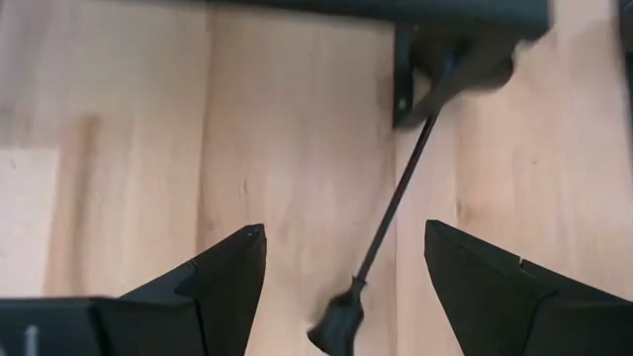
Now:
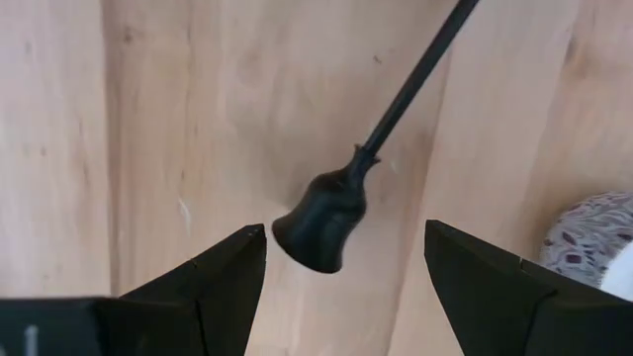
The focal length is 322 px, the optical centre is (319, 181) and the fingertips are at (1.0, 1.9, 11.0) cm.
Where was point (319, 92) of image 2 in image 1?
[324, 246]
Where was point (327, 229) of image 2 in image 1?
[343, 328]
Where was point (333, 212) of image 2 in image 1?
[345, 317]
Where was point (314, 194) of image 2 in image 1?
[331, 309]
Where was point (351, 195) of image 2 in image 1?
[353, 308]
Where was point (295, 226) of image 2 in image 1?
[322, 329]
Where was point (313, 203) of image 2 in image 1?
[331, 314]
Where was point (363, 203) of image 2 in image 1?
[361, 313]
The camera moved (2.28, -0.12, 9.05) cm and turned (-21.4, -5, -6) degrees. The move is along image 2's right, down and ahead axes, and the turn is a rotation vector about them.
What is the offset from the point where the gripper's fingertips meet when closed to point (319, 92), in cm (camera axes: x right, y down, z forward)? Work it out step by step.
Match in image 1: (324, 246)
Lens distortion: small
Without the rotation = (324, 246) rotated by (21.4, 5, 6) degrees = (352, 126)
Disparity in y = 126 - 92 = 34 px
Pixels from centre = 126 - 181 = -55 px
Depth = (focal length * move down - pixels from centre * move ahead) / disparity = (322 * (-0.12) - (-55) * 9.05) / 34 = (-38.64 - (-497.75)) / 34 = 459.11 / 34 = 13.5 cm
Right of the camera = (x - centre x) * depth / focal length = (319 - 319) * 13.5 / 322 = 0.0 cm
Down from the camera = (y - centre y) * depth / focal length = (92 - 181) * 13.5 / 322 = -3.7 cm
From the fingertips = (right, down, depth) - fingertips = (0.0, -3.7, 13.5) - (1.0, 1.9, 11.0) = (-1.0, -5.6, 2.5) cm
Would the fingertips close on that exact spot? no
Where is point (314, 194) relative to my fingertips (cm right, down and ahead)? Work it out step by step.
Match in image 1: (331, 309)
Lens distortion: small
Without the rotation = (331, 309) rotated by (21.4, 5, 6) degrees = (351, 185)
Disparity in x = 351 - 314 = 37 px
Pixels from centre = 351 - 319 = 32 px
Depth = (focal length * move right - pixels from centre * move ahead) / disparity = (322 * 2.28 - 32 * 9.05) / 37 = (734.16 - 289.6) / 37 = 444.56 / 37 = 12.0 cm
Right of the camera = (x - centre x) * depth / focal length = (314 - 319) * 12.0 / 322 = -0.2 cm
Down from the camera = (y - centre y) * depth / focal length = (194 - 181) * 12.0 / 322 = 0.5 cm
From the fingertips = (right, down, depth) - fingertips = (-0.2, 0.5, 12.0) - (1.0, 1.9, 11.0) = (-1.2, -1.4, 1.0) cm
Would the fingertips close on that exact spot? maybe
